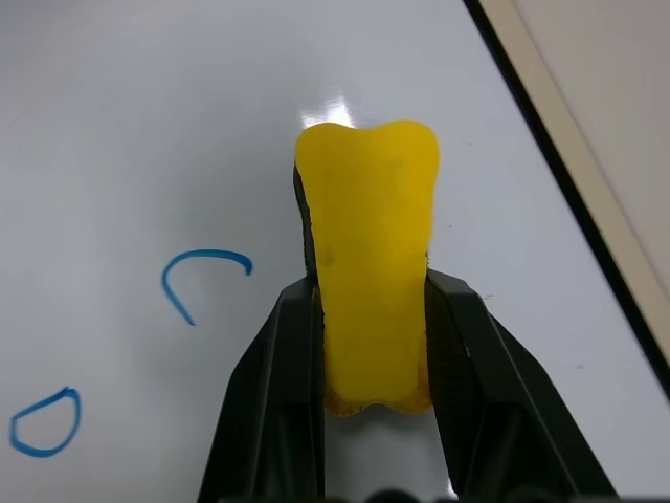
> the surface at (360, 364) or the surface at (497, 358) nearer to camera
The surface at (497, 358), I think.
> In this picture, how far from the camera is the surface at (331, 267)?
That's 9.0 cm.
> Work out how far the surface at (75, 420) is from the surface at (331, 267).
8.8 cm or so.
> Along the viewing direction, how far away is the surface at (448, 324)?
I'd estimate 7.7 cm.
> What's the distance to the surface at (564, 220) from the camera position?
I'd say 12.0 cm.
